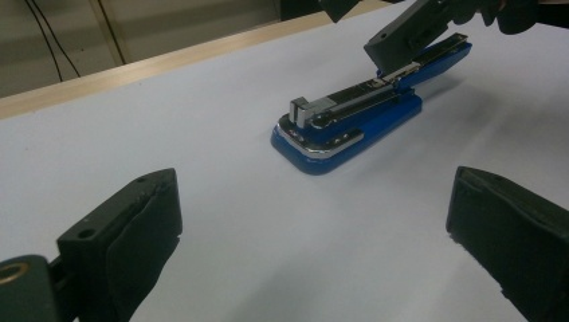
Prompt: Of the two, the stapler at 349,121 and pixel 232,44, which is closest to the camera?
Response: The stapler at 349,121.

Prompt: So how far away from us is pixel 399,189 in this picture?
Response: ~190 millimeters.

Prompt: At what distance from the camera does pixel 192,307 appear?
Response: ~136 millimeters.

Prompt: Estimate depth: pixel 444,180.
Response: ~195 millimeters.

Prompt: Please report the distance between the lens and pixel 340,59.
Response: ~333 millimeters.

Prompt: Quick check: how far is pixel 63,91 from the stapler at 349,121?
Response: ~321 millimeters.

